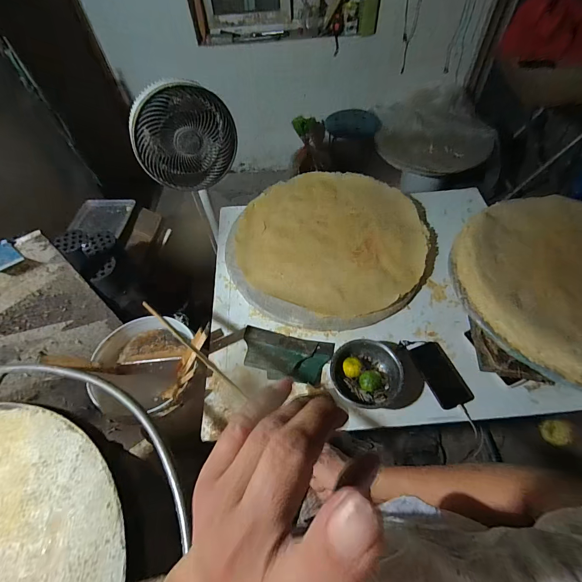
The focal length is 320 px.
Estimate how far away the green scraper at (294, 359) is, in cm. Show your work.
Opposite edges: (243, 339), (331, 358)
Real size across the view ≈ 23.2 cm
Size in pixels = √((331 - 243)² + (358 - 339)²) = 90 px
Depth = focal length × real size / size in pixels = 320 × 23.2 / 90 = 82.5 cm
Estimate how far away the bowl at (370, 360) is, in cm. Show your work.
Opposite edges: (329, 373), (404, 373)
Real size across the view ≈ 17.9 cm
Size in pixels = 404 - 329 = 75 px
Depth = focal length × real size / size in pixels = 320 × 17.9 / 75 = 76.4 cm
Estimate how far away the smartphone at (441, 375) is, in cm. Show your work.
Opposite edges: (421, 344), (462, 406)
Real size across the view ≈ 18.4 cm
Size in pixels = √((462 - 421)² + (406 - 344)²) = 74 px
Depth = focal length × real size / size in pixels = 320 × 18.4 / 74 = 79.6 cm
